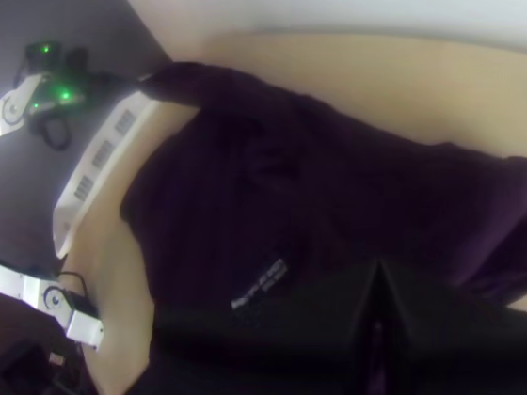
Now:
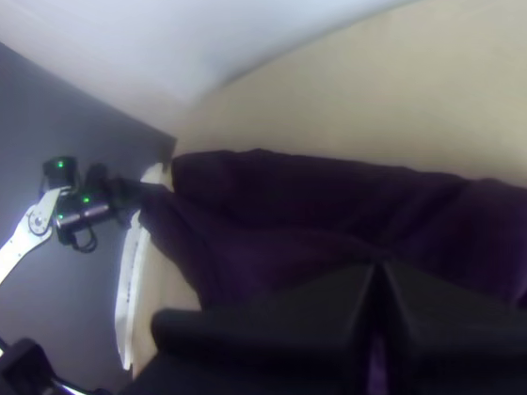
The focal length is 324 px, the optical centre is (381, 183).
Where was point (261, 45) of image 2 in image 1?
[310, 14]
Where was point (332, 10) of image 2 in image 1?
[389, 16]
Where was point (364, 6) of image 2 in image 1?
[417, 25]
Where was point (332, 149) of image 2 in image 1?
[374, 122]
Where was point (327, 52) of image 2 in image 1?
[383, 49]
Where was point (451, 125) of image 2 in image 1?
[472, 138]
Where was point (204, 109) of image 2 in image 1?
[236, 46]
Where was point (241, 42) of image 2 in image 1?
[294, 4]
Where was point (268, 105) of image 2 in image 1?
[316, 68]
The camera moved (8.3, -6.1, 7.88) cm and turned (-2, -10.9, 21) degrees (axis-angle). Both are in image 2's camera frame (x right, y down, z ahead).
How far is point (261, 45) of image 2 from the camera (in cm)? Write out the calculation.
In image 1: (310, 14)
Lens distortion: too large to triangulate
Depth by eye ≈ 61.6 cm
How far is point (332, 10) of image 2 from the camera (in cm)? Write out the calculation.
In image 1: (389, 16)
Lens distortion: too large to triangulate
Depth by eye ≈ 49.7 cm
